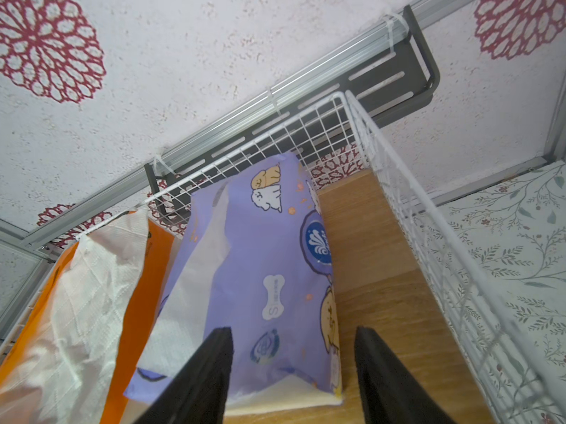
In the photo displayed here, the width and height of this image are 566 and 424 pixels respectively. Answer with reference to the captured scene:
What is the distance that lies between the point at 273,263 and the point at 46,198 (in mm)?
645

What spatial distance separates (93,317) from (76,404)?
0.043 metres

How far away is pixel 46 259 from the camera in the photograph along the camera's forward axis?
2.032ft

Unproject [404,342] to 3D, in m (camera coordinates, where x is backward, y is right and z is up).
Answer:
(-0.124, 0.065, -0.064)

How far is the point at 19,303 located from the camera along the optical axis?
0.552m

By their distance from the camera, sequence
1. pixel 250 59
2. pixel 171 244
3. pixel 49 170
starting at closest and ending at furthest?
pixel 171 244 < pixel 250 59 < pixel 49 170

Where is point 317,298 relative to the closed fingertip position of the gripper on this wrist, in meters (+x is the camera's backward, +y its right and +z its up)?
(-0.022, 0.013, 0.009)

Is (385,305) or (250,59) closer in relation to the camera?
(385,305)

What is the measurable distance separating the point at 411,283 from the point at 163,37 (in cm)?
42.9

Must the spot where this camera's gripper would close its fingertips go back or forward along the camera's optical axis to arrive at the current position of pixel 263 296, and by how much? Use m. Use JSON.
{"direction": "forward", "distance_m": 0.027}

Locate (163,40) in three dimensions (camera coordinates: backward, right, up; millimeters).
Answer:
(-353, -175, 235)

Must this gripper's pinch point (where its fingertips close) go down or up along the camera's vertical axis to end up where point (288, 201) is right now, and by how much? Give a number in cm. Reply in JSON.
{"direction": "up", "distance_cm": 5.5}

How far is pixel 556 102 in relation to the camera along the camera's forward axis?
46.3 centimetres

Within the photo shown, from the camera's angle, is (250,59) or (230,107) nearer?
(250,59)

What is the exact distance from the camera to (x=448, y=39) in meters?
0.379

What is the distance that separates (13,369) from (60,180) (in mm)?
478

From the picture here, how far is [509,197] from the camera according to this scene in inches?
19.98

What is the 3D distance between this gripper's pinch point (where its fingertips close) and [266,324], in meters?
0.022

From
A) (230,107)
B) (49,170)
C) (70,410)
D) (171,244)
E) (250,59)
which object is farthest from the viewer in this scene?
(49,170)

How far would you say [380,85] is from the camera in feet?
1.201

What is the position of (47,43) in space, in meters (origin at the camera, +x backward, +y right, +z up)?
(-0.346, -0.333, 0.223)

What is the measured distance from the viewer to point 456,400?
103mm

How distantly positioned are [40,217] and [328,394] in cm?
73.8

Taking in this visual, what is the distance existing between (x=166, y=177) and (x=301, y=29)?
0.341m

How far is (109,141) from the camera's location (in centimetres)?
45.3

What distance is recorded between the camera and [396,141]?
0.509m

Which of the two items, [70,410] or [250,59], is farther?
[250,59]
